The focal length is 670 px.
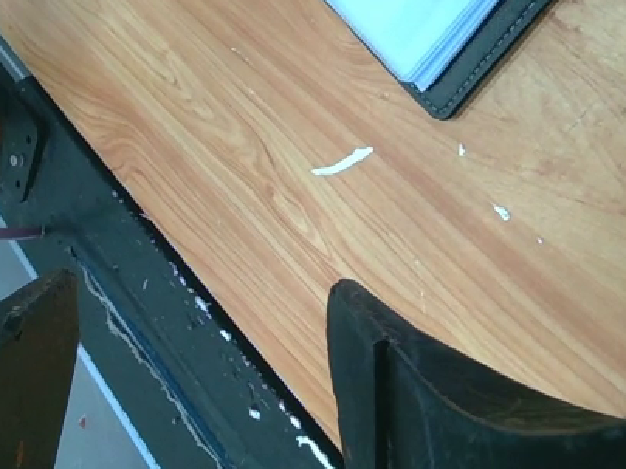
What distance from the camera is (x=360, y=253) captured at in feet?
0.935

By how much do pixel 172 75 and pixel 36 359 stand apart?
26.0cm

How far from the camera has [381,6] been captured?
0.811 feet

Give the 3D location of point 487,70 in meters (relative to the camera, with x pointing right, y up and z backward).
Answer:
(0.058, 0.056, -0.232)

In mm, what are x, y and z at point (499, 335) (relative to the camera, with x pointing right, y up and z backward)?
(66, -36, -250)

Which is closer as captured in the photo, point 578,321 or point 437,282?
point 578,321

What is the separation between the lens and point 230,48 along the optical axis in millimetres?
316

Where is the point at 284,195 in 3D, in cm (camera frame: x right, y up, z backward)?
(-1.4, 1.8, -30.8)

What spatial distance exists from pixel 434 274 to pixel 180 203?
0.156 metres

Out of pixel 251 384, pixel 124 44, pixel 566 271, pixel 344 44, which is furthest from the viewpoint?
pixel 124 44

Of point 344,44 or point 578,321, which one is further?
point 344,44

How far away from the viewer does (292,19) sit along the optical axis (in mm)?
288

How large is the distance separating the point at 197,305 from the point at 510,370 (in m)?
0.176

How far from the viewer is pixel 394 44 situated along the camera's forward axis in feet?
0.809

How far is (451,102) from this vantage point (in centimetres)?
24.1

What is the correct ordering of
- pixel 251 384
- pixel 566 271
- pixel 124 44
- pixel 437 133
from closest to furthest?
pixel 566 271 → pixel 437 133 → pixel 251 384 → pixel 124 44

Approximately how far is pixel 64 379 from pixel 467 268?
0.538ft

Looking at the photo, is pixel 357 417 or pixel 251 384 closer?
pixel 357 417

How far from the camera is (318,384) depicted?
1.022ft

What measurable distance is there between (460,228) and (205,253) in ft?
0.490

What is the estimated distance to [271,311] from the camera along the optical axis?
325mm

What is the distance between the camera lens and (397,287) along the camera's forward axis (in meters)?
0.275

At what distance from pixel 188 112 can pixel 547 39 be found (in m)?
0.186
